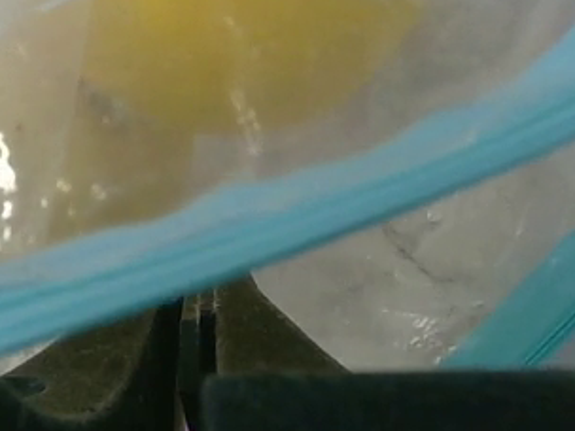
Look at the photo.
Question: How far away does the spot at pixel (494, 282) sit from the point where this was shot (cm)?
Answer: 16.9 cm.

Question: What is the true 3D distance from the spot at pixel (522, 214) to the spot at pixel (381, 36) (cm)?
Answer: 5.6 cm.

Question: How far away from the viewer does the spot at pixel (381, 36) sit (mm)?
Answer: 188 mm.

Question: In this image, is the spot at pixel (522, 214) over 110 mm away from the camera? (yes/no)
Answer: Yes.

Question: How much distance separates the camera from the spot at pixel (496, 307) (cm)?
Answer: 16.7 cm.

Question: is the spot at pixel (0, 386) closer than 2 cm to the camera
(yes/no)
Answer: No.

